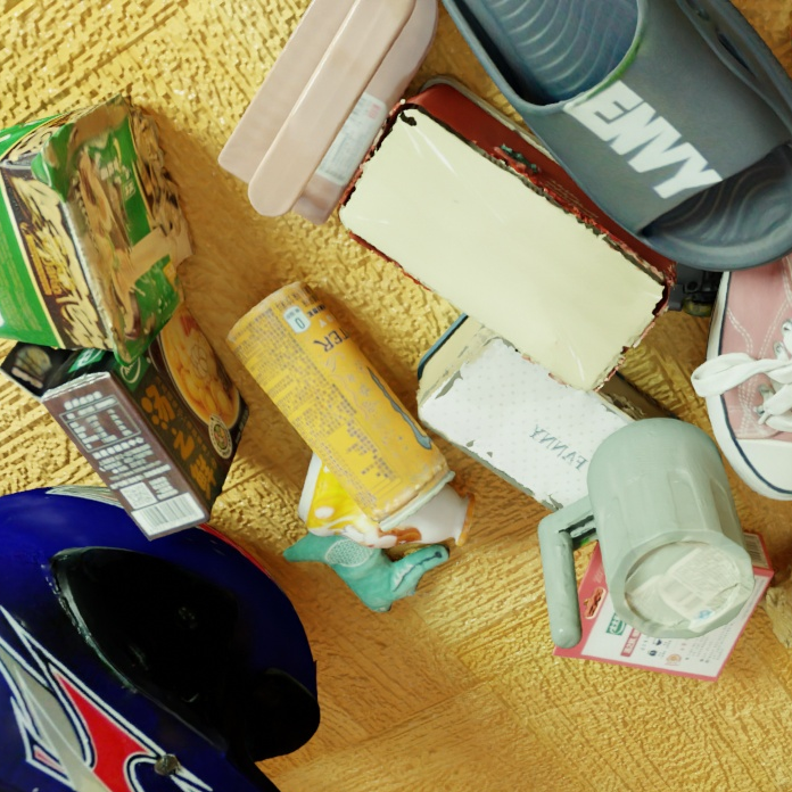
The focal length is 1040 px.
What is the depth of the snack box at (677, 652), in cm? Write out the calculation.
Edges: (577, 588), (767, 588)
Physical size ≈ 13.4 cm
Apparent size = 767 − 577 = 190 px
Distance = focal length × physical size / apparent size = 1040 × 13.4 / 190 = 73.3 cm
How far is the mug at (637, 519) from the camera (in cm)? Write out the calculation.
Edges: (658, 417), (657, 638)
Physical size ≈ 12.6 cm
Apparent size = √((658 − 657)² + (638 − 417)²) = 221 px
Distance = focal length × physical size / apparent size = 1040 × 12.6 / 221 = 59.3 cm
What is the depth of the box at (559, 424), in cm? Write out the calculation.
Edges: (417, 368), (671, 414)
Physical size ≈ 15.9 cm
Apparent size = √((671 − 417)² + (414 − 368)²) = 258 px
Distance = focal length × physical size / apparent size = 1040 × 15.9 / 258 = 64.1 cm
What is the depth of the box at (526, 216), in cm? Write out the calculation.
Edges: (375, 141), (646, 330)
Physical size ≈ 17.3 cm
Apparent size = √((646 − 375)² + (330 − 141)²) = 330 px
Distance = focal length × physical size / apparent size = 1040 × 17.3 / 330 = 54.5 cm
